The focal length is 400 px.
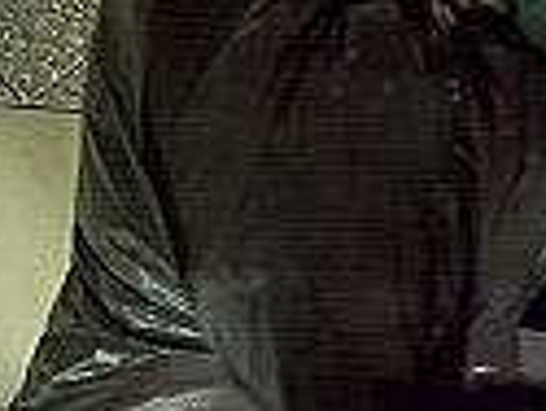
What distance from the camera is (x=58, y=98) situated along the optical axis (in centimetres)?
73.1

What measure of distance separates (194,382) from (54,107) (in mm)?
747

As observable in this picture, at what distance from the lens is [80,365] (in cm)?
14.8

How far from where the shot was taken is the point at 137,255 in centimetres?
13.9

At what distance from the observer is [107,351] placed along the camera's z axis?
146 mm

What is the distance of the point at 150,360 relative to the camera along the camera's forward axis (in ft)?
0.464

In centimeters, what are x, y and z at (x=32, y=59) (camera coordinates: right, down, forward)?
(-44.6, -27.2, 72.2)

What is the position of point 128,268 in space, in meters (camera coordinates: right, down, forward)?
(-0.052, 0.023, 0.141)

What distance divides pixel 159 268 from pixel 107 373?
48 mm

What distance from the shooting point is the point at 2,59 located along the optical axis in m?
0.716

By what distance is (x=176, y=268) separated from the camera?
132 mm

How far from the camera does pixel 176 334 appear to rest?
13.8cm

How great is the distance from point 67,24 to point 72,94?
0.461ft

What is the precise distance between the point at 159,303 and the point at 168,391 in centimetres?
3.1

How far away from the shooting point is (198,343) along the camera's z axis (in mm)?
137

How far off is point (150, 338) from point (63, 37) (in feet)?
2.528

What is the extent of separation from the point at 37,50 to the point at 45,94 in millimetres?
82

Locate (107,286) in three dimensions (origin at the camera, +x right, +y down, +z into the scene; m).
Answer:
(-0.062, 0.030, 0.146)
